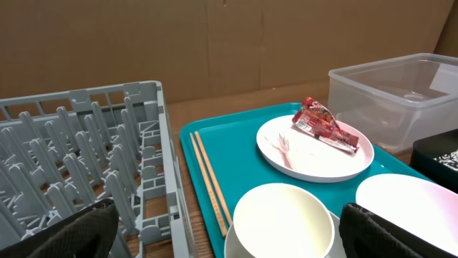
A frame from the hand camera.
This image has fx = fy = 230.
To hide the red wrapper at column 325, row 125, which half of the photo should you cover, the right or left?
right
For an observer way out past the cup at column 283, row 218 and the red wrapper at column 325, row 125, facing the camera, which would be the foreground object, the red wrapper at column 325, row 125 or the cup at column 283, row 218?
the red wrapper
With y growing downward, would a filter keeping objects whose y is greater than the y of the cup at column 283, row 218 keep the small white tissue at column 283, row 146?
no
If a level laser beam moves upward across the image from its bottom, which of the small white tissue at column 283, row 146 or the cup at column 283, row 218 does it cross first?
the cup
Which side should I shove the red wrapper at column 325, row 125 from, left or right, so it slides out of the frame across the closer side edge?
left
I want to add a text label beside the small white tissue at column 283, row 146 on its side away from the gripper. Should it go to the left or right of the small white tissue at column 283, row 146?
right
